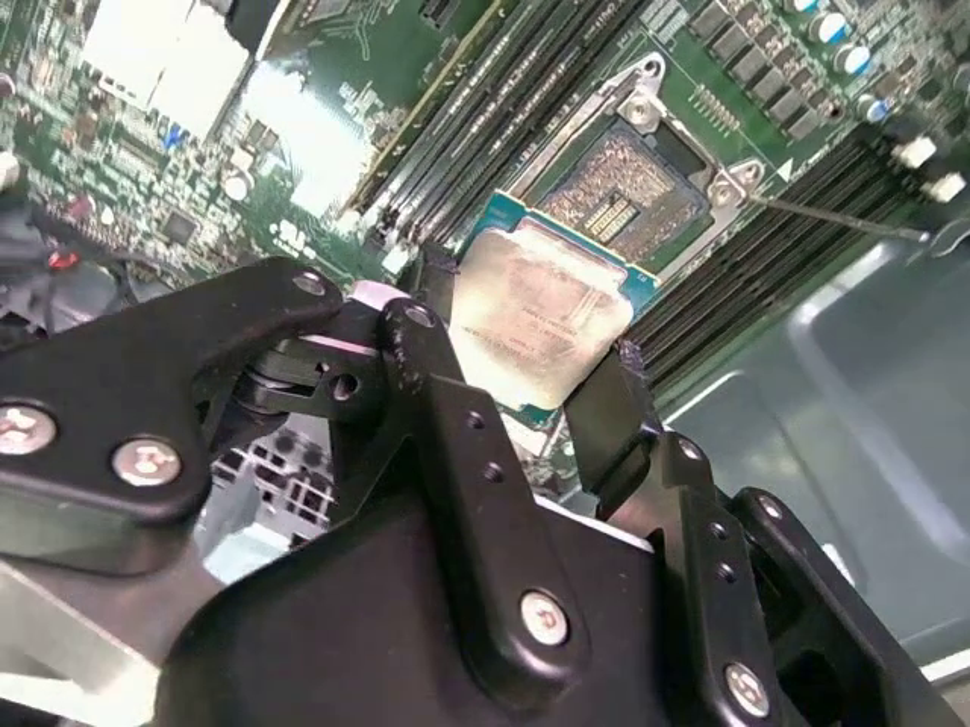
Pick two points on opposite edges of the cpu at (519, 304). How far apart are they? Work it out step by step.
Actual size ≈ 4.2 cm
Endpoints: (458, 266), (601, 356)
Size in pixels = √((601 − 458)² + (356 − 266)²) = 169 px
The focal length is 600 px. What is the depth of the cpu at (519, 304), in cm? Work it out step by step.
Depth = focal length × actual size ÷ size in pixels = 600 × 4.2 ÷ 169 = 14.9 cm
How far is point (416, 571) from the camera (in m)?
0.068
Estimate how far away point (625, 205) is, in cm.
22.7
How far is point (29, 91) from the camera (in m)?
0.213
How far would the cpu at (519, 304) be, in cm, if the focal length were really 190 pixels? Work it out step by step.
Depth = focal length × actual size ÷ size in pixels = 190 × 4.2 ÷ 169 = 4.7 cm
